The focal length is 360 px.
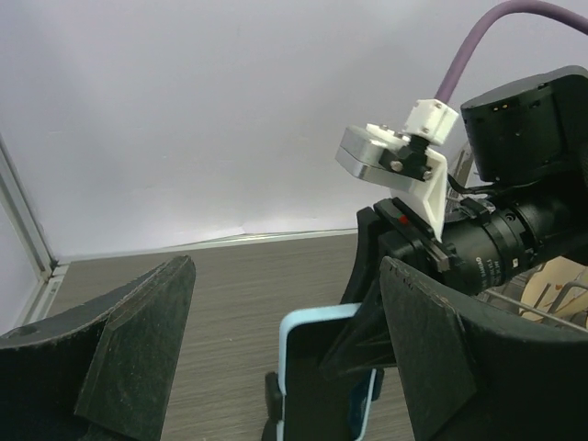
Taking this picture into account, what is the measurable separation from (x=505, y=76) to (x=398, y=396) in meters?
0.610

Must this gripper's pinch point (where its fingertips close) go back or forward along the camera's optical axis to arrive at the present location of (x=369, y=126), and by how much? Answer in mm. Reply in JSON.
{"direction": "forward", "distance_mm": 45}

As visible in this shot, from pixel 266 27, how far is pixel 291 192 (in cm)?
30.0

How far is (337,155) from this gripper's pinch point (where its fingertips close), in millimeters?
96

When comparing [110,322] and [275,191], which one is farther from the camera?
[275,191]

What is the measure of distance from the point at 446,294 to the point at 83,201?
0.697 meters

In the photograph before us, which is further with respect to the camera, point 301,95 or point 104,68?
point 301,95

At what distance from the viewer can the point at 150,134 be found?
607 millimetres

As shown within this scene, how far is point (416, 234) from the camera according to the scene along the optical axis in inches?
8.38

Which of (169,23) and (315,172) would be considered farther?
(315,172)

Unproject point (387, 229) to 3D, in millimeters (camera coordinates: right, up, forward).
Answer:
(61, -4, 237)

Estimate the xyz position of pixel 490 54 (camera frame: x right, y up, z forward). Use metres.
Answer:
(0.355, 0.306, 0.649)

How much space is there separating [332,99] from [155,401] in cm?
60.5

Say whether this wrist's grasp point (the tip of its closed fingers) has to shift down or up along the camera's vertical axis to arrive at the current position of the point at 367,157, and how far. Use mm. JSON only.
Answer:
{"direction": "up", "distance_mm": 52}

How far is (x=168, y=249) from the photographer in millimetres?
704

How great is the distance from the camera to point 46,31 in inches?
19.67

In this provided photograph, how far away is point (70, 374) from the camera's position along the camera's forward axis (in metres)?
0.066

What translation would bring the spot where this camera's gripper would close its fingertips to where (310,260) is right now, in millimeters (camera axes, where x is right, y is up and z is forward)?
(32, -53, 536)

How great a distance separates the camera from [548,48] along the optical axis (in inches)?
26.22

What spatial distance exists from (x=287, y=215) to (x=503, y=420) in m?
0.693

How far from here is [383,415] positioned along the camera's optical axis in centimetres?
44.3

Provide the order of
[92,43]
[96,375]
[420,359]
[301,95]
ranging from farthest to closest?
[301,95] → [92,43] → [420,359] → [96,375]

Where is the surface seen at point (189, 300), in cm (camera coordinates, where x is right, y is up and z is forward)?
(-4.2, -3.1, 14.3)

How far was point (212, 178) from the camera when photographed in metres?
0.676

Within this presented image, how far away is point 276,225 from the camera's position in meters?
0.765

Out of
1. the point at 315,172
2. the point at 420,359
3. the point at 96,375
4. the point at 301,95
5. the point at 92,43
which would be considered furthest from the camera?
the point at 315,172
